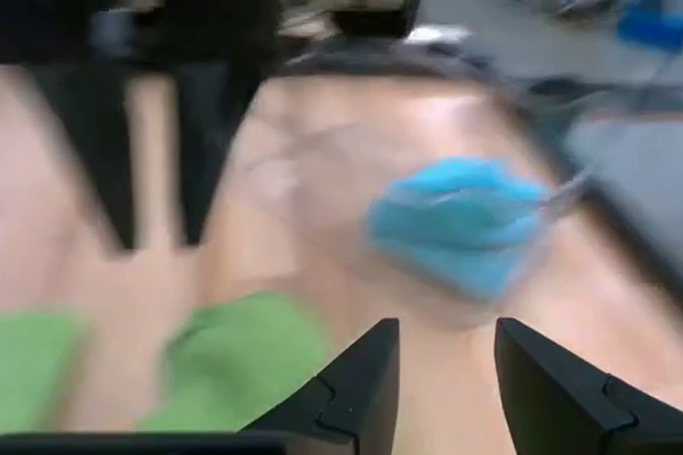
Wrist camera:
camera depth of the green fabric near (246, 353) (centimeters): 21.4
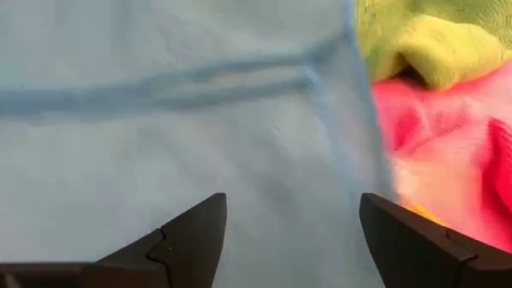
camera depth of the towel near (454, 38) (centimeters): 15.1
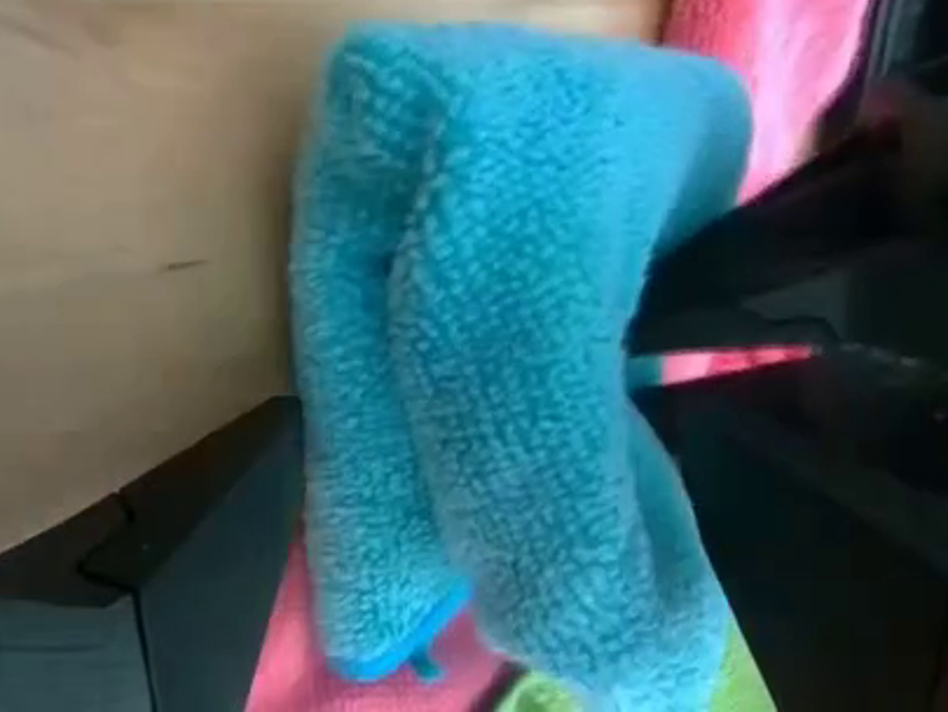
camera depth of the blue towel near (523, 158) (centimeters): 9.2
